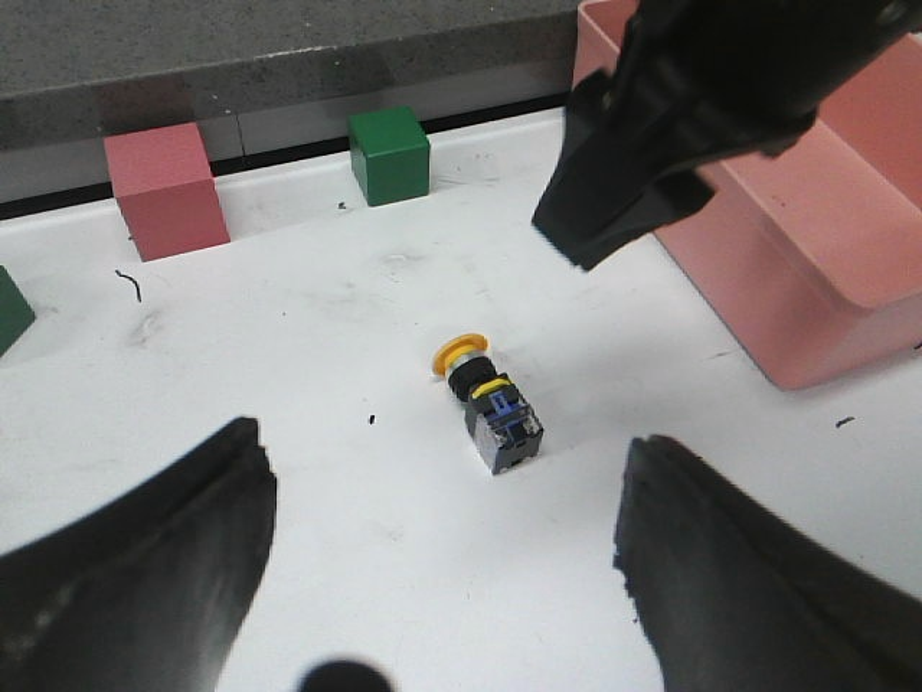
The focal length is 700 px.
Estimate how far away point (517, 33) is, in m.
0.538
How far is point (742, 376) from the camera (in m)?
0.450
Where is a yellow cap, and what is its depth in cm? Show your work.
Location: (471, 342)
Edges: (432, 367), (482, 336)
Span in pixels = sqrt((482 - 432)^2 + (367 - 336)^2) = 59 px
Real span ≈ 3.5 cm
Depth = focal length * real span / span in pixels = 700 * 3.5 / 59 = 41.5 cm
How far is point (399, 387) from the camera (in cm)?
42.9
